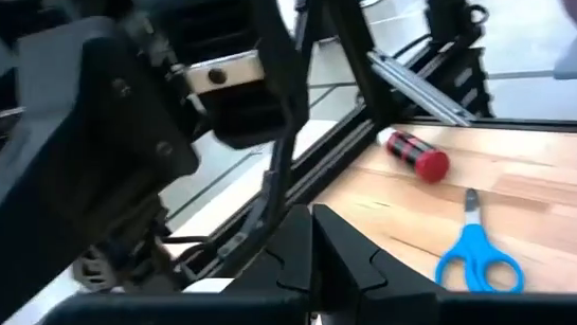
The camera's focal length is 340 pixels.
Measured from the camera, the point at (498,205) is 12 inches away.
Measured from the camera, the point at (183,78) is 4 inches away.
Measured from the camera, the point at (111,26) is 4 inches away.
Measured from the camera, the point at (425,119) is 18 inches away.
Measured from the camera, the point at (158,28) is 4 inches away.
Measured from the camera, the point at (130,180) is 4 inches away.
